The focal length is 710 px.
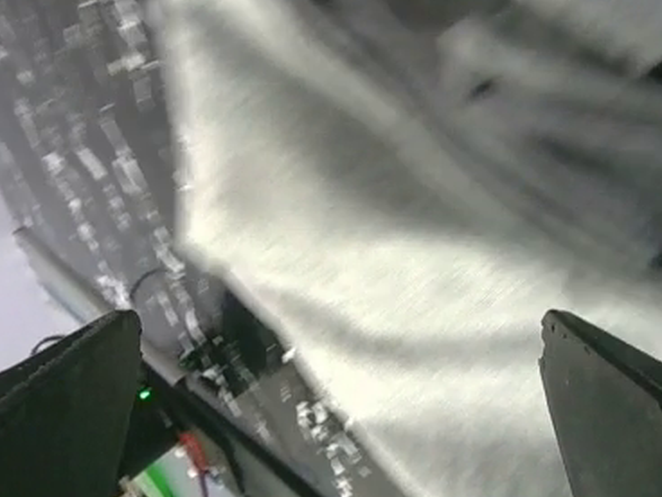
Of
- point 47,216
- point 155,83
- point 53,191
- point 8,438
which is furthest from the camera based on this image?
point 47,216

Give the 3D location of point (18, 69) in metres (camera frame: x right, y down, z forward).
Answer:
(-0.192, -0.110, 0.432)

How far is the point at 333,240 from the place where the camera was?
0.170 m

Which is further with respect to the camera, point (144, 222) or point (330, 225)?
point (144, 222)

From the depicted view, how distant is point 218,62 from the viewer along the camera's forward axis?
15.7 cm

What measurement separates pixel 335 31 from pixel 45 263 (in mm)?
657

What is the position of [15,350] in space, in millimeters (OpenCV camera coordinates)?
(-377, 121, 849)

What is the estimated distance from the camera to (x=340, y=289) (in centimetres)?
18.3

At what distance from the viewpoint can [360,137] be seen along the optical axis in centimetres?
15.1

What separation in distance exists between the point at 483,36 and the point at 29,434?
10.5cm

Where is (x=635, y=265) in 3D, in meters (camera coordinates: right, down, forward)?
(0.057, 0.003, 0.131)

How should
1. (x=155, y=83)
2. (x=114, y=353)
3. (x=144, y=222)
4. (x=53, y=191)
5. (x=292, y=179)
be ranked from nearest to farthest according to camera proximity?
(x=114, y=353) < (x=292, y=179) < (x=155, y=83) < (x=144, y=222) < (x=53, y=191)

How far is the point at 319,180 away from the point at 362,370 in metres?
0.065

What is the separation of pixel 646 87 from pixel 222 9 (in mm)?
86

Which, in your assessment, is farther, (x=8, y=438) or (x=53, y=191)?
(x=53, y=191)

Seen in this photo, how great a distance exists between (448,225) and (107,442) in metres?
0.079

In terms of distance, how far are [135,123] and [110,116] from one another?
0.029 m

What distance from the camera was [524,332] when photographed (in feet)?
0.516

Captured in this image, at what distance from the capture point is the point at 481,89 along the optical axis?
14.0cm

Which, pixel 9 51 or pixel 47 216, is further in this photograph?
pixel 47 216

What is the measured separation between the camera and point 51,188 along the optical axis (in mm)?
537

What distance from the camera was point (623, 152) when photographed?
0.129 metres

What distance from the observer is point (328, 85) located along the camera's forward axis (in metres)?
0.146
